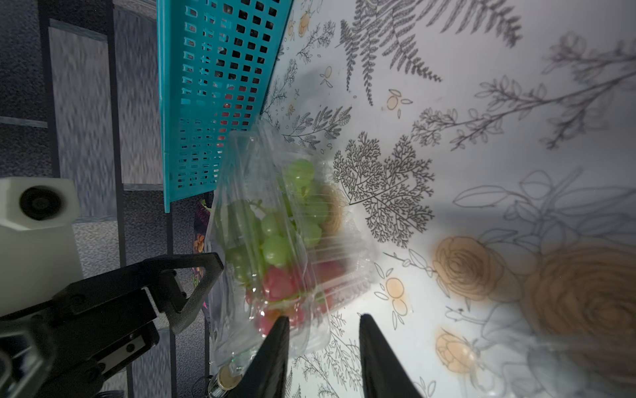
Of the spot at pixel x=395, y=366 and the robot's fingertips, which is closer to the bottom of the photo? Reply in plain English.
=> The spot at pixel x=395, y=366 is closer to the bottom edge than the robot's fingertips.
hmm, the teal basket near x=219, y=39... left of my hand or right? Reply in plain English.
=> Relative to the gripper, the teal basket is on the left.
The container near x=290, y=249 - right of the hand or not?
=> No.
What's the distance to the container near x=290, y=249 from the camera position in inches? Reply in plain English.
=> The camera is separated from the container near x=290, y=249 by 5.8 in.
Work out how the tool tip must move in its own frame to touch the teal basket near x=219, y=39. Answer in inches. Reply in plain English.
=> The hand-frame displacement from the fingertips to the teal basket near x=219, y=39 is 3.7 in left, 4.7 in up and 7.1 in forward.
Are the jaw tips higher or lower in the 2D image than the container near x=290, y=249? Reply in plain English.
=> In the 2D image, the jaw tips appear lower than the container near x=290, y=249.
